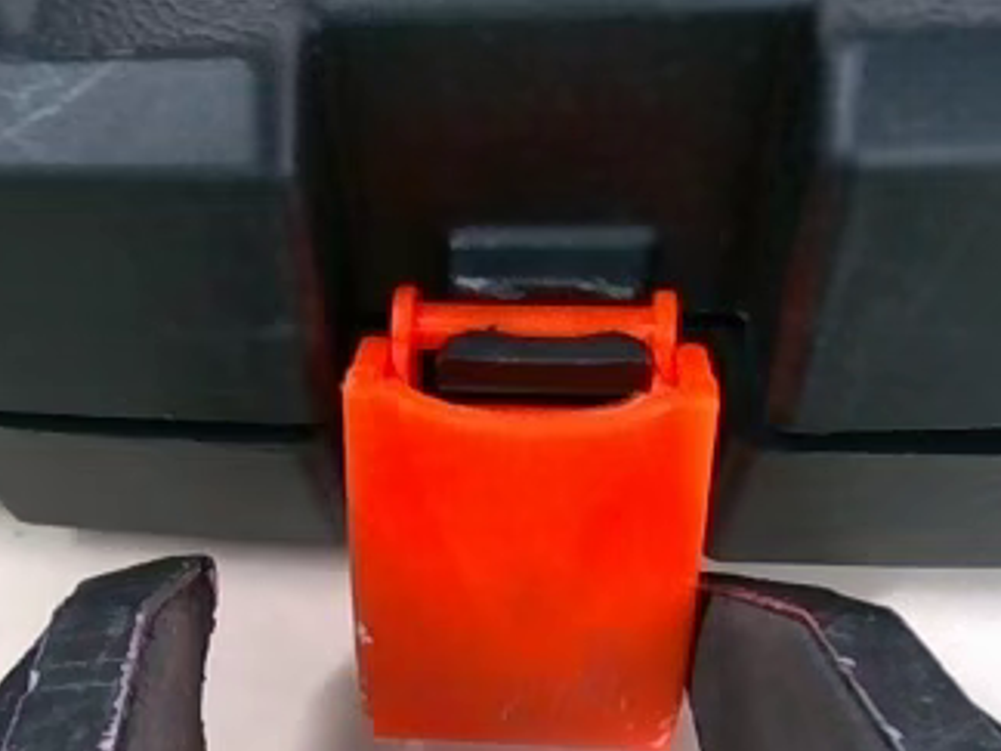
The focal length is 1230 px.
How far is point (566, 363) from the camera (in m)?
0.09
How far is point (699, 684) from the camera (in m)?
0.11
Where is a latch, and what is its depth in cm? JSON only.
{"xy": [520, 548], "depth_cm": 9.9}
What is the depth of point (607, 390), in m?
0.10
